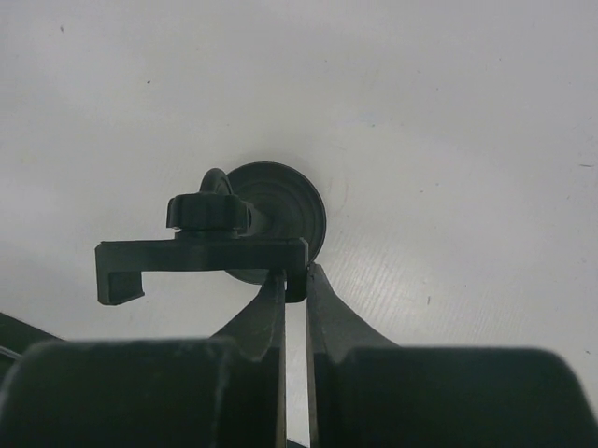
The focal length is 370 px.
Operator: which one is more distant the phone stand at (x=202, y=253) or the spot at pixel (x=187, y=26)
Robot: The spot at pixel (x=187, y=26) is farther.
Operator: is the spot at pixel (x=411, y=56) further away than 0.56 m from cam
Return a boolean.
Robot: false
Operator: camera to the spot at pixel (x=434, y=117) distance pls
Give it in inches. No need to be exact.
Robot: Estimated at 14 in.
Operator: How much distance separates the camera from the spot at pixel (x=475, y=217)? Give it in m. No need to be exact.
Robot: Close to 0.34 m.
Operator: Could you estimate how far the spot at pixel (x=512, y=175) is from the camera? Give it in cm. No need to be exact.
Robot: About 35 cm from the camera.
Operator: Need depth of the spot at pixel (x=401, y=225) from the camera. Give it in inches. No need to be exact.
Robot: About 13 in.
